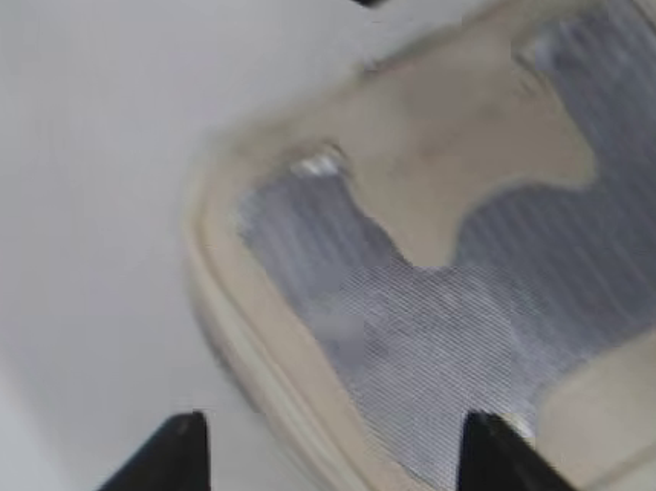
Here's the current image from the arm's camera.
Q1. Please report the distance between the lens and pixel (178, 100).
A1. 41.8 centimeters from the camera.

Q2. Find the difference in distance from the camera, pixel (118, 77) versus pixel (251, 477).
A2. 7.2 centimeters behind.

Q3. what depth is pixel (350, 451) at
A3. The depth is 22.0 centimeters.

Q4. Could you check if pixel (9, 219) is closer to the camera than 70 centimeters? Return a boolean.
A4. True

Q5. What depth does the camera see pixel (46, 17) at?
A5. Around 43.7 centimeters.

